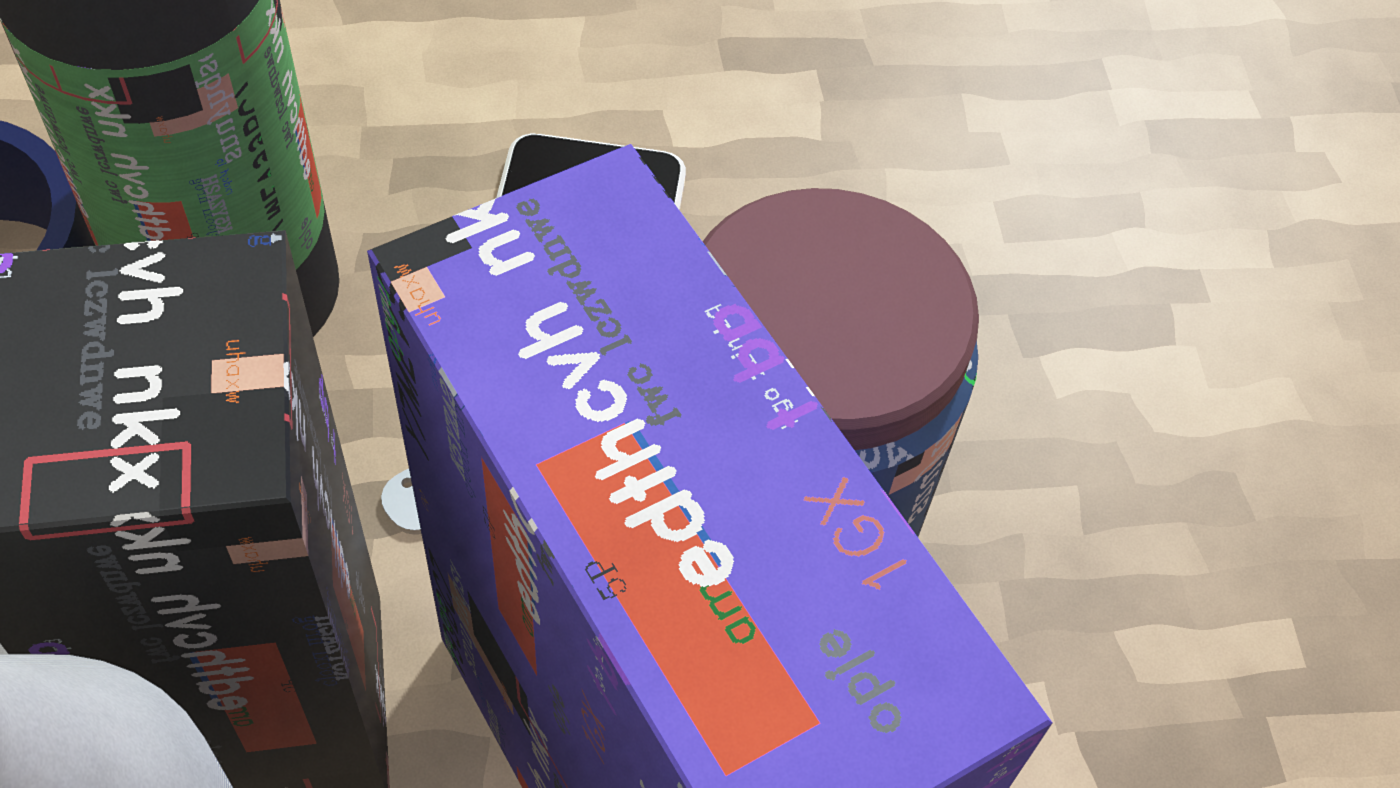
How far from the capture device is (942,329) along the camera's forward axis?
1.407 ft

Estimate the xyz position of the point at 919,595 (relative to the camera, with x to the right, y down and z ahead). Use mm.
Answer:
(41, 38, 302)

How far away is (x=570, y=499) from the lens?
0.308 meters

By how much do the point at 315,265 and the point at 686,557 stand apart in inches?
11.23

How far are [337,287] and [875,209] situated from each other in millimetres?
221

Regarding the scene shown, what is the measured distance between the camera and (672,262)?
0.341 meters

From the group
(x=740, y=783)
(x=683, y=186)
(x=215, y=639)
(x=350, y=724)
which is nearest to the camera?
(x=740, y=783)

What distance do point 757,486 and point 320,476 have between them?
11.9 centimetres

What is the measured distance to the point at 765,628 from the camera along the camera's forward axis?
296 mm

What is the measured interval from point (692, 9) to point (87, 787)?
477mm

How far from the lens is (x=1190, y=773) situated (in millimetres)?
499

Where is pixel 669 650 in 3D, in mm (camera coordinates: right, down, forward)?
(-6, 47, 293)

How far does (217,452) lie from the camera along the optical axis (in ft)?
1.060

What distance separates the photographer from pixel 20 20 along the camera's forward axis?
0.424m

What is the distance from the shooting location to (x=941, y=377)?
42.0cm

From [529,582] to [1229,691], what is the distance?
11.09 inches

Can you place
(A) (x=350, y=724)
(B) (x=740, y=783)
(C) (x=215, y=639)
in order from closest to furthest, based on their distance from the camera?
(B) (x=740, y=783)
(C) (x=215, y=639)
(A) (x=350, y=724)

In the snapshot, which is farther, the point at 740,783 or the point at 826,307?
the point at 826,307

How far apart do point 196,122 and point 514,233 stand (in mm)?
159

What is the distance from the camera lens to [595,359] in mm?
326

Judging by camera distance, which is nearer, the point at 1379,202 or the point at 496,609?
the point at 496,609

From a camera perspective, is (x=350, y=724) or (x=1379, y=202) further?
(x=1379, y=202)

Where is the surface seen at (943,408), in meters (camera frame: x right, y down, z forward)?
(0.065, 0.004, 0.430)
